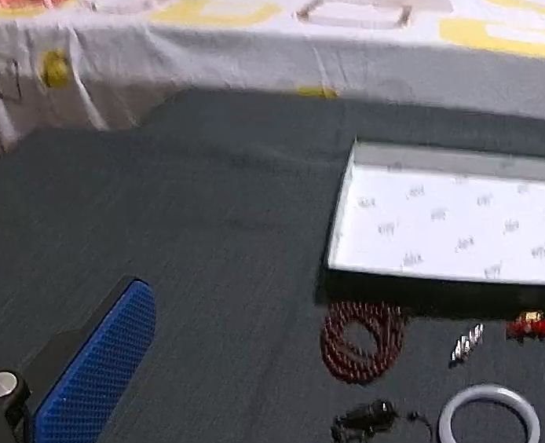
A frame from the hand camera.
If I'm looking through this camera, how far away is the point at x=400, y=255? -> It's about 42.7 cm away.
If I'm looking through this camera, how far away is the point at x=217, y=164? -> It's about 55.8 cm away.
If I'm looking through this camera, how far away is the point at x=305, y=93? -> It's about 77.4 cm away.
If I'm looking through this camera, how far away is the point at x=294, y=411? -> It's about 31.3 cm away.
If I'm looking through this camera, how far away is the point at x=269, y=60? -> It's about 78.3 cm away.
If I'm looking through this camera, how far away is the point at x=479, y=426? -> It's about 28.7 cm away.
